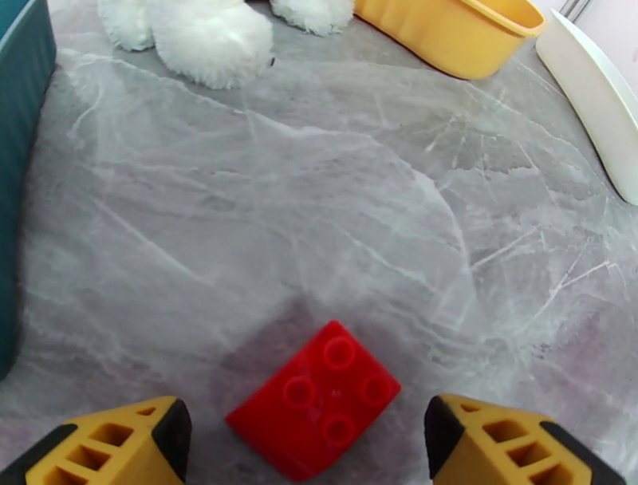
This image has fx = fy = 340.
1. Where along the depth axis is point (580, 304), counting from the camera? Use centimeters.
14.6 centimeters
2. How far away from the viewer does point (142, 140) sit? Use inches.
5.1 inches
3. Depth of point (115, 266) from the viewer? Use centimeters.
10.9 centimeters
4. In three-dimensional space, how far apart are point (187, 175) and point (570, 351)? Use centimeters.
21.3 centimeters
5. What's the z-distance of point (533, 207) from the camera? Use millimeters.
161 millimeters
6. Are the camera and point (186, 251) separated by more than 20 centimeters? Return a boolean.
false
